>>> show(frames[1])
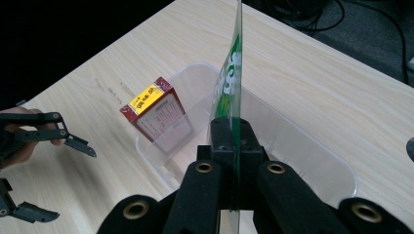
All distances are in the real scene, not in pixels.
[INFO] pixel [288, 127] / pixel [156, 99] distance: 14.6 centimetres
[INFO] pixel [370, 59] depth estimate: 114.2 centimetres
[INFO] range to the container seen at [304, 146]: 23.3 centimetres
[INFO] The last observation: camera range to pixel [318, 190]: 26.7 centimetres
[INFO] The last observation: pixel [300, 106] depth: 33.3 centimetres
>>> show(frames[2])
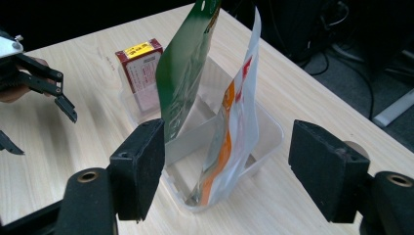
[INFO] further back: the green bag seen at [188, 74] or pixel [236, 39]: Pixel [236, 39]
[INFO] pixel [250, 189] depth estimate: 30.2 centimetres
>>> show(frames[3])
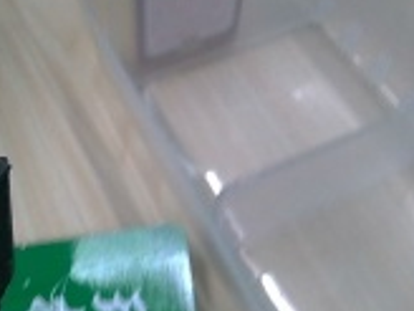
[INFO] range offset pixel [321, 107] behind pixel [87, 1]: 4.0 centimetres
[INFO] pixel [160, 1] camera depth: 24.8 centimetres
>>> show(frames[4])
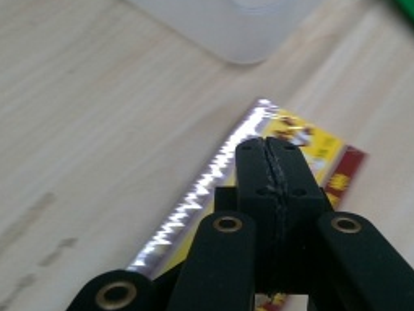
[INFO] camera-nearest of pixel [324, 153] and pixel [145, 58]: Pixel [324, 153]
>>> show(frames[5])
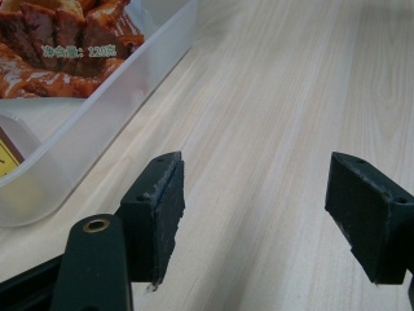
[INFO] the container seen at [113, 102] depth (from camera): 17.2 centimetres
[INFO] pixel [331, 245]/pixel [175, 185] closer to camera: Pixel [175, 185]
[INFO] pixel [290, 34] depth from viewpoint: 29.1 centimetres
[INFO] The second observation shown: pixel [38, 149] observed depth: 33.3 centimetres
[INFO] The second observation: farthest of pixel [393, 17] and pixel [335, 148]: Pixel [393, 17]
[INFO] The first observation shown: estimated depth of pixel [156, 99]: 22.5 centimetres
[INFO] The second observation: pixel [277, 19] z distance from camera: 139.0 centimetres
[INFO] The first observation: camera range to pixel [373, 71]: 34.1 centimetres
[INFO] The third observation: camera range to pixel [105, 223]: 24.4 centimetres
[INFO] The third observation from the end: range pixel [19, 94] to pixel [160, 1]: 9.2 centimetres
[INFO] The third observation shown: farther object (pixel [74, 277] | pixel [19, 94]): Pixel [19, 94]
